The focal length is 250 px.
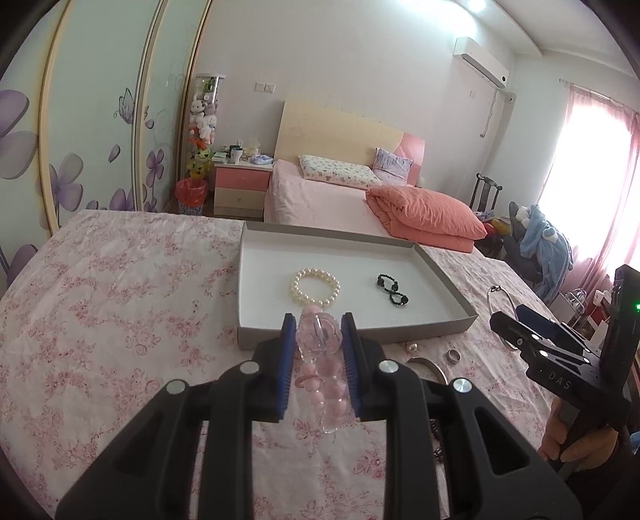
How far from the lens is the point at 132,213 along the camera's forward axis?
0.370 m

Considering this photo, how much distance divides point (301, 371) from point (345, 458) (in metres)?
0.118

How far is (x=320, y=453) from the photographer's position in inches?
6.11

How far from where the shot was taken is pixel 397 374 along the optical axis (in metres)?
0.069

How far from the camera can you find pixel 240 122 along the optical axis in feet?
6.063

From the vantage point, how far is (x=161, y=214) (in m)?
0.393

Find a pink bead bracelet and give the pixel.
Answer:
[322, 372]

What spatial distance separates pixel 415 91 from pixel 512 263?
190.8cm

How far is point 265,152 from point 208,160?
53.9 cm

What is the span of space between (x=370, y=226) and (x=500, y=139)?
2.663m

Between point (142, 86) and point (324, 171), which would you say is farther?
point (324, 171)

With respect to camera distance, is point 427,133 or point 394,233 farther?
point 427,133

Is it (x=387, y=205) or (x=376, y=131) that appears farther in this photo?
(x=376, y=131)

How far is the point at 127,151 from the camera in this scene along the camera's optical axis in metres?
0.951

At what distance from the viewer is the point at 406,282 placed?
0.395 m

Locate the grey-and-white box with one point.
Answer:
(375, 334)

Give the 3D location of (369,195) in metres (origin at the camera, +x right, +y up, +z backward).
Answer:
(0.355, 0.460, -1.657)

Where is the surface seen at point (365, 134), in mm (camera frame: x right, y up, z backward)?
(437, 1194, -2077)

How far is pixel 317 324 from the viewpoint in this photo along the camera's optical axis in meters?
0.128
